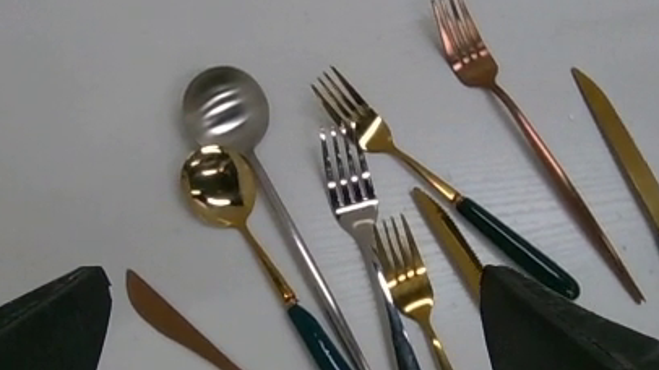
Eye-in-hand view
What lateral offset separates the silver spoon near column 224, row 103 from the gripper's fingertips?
Left: 4.4 cm

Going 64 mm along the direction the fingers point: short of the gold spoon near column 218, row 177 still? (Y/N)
Y

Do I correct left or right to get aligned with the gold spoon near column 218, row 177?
Left

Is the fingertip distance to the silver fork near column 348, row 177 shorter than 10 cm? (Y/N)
N

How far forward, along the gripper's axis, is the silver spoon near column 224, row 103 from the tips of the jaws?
18.8 cm

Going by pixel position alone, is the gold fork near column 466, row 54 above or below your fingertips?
Above

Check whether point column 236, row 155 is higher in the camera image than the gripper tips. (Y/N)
Y

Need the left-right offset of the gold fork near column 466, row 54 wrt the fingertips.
Right: 10.1 cm

